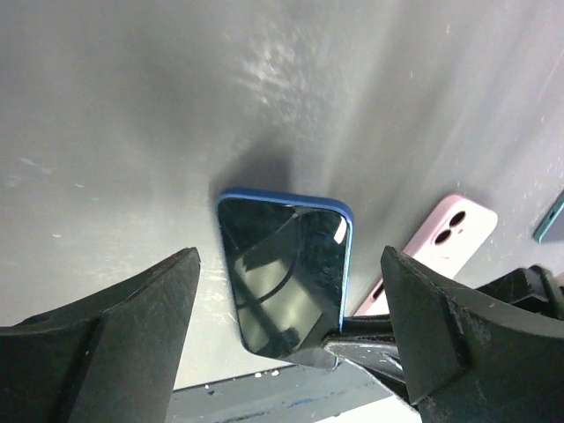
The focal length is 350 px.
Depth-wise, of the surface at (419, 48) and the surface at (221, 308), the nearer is the surface at (419, 48).
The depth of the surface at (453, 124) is 21.9 cm.
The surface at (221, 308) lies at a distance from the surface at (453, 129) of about 19.3 cm.
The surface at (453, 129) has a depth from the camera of 22.2 cm.
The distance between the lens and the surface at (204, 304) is 22.1 cm.
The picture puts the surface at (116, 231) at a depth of 16.8 cm.
